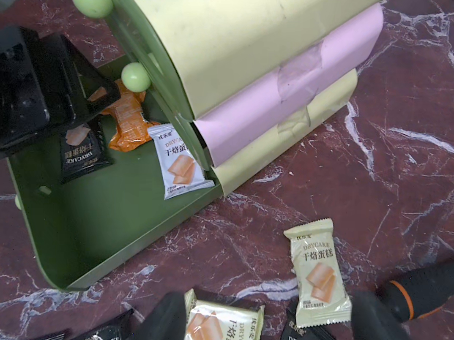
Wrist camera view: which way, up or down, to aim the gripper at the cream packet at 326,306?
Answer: Down
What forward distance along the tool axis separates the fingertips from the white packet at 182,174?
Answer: 20.3 cm
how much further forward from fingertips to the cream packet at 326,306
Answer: 11.2 cm
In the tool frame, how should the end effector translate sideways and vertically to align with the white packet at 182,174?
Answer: 9.6 cm left, then 8.1 cm down
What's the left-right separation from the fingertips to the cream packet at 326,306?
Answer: 5.3 cm right
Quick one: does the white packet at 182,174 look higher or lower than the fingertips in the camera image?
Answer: Higher
